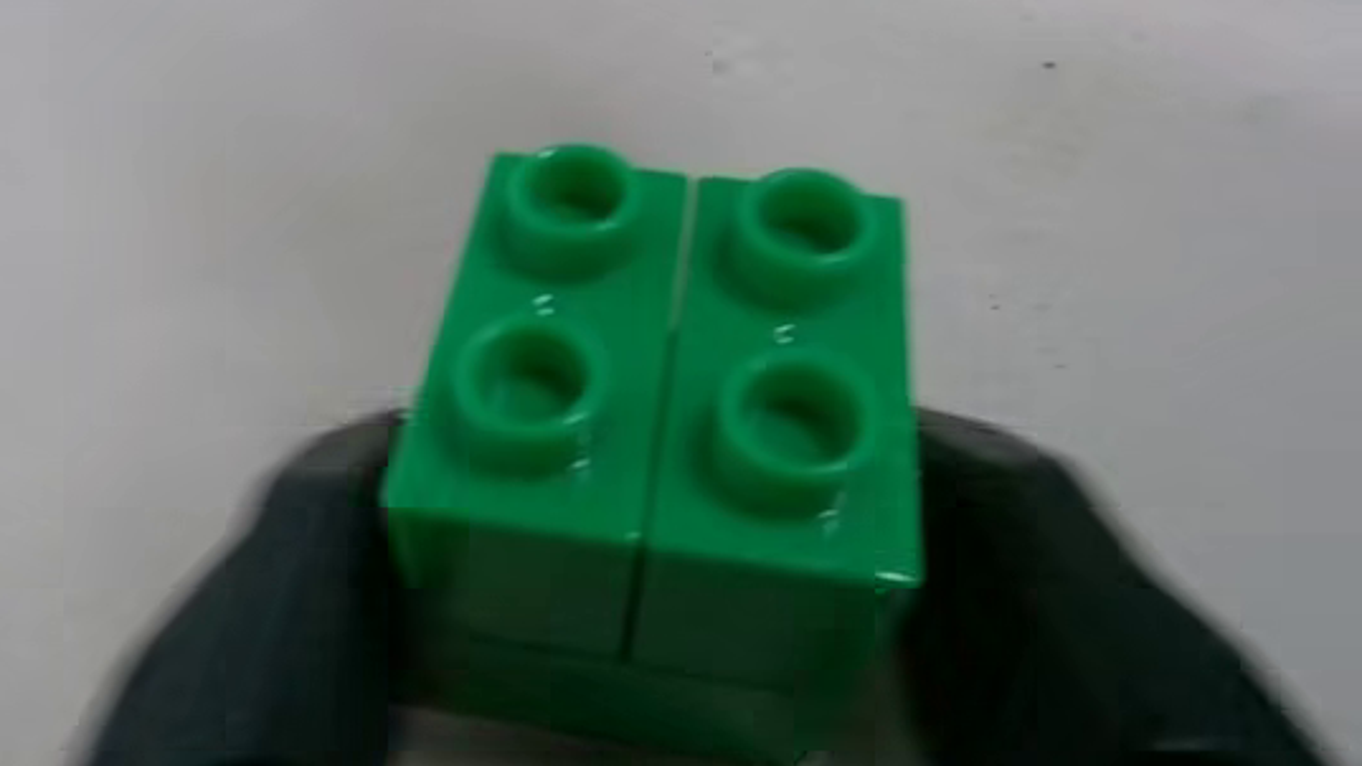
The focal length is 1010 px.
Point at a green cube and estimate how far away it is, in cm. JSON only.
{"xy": [518, 480], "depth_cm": 7.0}
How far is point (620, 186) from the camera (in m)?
0.083
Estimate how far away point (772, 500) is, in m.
0.068
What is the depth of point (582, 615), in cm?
7.5
